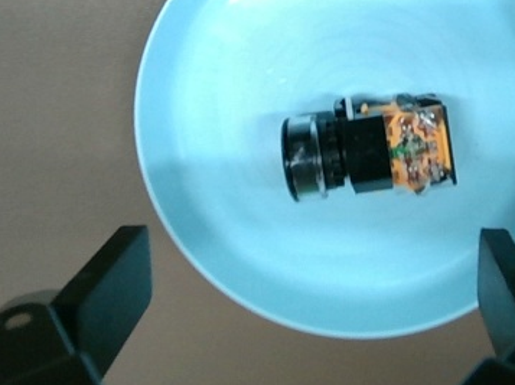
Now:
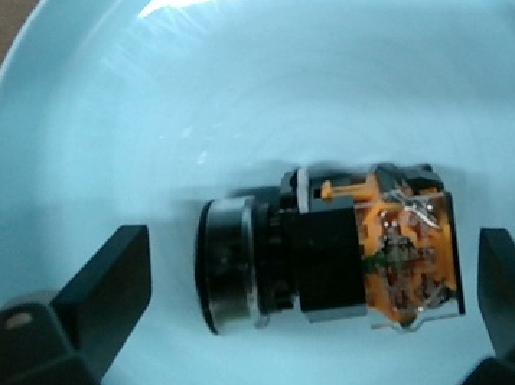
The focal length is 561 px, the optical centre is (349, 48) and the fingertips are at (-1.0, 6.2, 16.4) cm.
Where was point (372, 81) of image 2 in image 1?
[394, 38]
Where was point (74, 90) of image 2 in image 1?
[191, 51]
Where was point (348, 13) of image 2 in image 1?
out of view
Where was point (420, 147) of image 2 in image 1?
[427, 81]
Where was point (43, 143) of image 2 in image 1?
[173, 87]
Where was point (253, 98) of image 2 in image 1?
[312, 50]
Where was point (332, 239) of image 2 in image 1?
[369, 136]
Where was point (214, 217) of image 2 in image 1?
[291, 127]
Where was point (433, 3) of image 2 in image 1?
out of view
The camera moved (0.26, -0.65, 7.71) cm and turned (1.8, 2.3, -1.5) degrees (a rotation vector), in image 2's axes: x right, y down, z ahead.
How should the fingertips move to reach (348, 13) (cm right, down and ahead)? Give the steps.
Match in image 1: out of view, so can't triangulate
Depth by eye ≈ 16.0 cm
Right of the camera = (x − centre x) × depth ÷ focal length = (348 − 349) × 16.0 ÷ 561 = 0.0 cm
Down from the camera = (y − centre y) × depth ÷ focal length = (13 − 48) × 16.0 ÷ 561 = -1.0 cm
Offset = (right, down, depth) − fingertips = (0.0, -1.0, 16.0) − (-1.0, 6.2, 16.4) = (1.0, -7.2, -0.4) cm
If I closed now, would that point be between the fingertips? no
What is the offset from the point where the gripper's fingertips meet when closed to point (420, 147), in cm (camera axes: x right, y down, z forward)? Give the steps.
Match in image 1: (427, 81)
Lens distortion: small
With the camera's turn undone = (427, 81) rotated by (-1.8, -2.3, 1.5) degrees = (403, 100)
Disparity in y = 100 − 147 = -47 px
Pixels from centre = 100 − 48 = 52 px
Depth = (focal length × move down − pixels from centre × move ahead) ÷ disparity = (561 × (-0.65) − 52 × 7.71) ÷ (-47) = (-364.65 − 400.92) ÷ (-47) = -765.57 ÷ (-47) = 16.3 cm
Right of the camera = (x − centre x) × depth ÷ focal length = (420 − 349) × 16.3 ÷ 561 = 2.1 cm
Down from the camera = (y − centre y) × depth ÷ focal length = (147 − 48) × 16.3 ÷ 561 = 2.9 cm
Offset = (right, down, depth) − fingertips = (2.1, 2.9, 16.3) − (-1.0, 6.2, 16.4) = (3.1, -3.3, -0.1) cm
If I closed now, would that point be between the fingertips? no
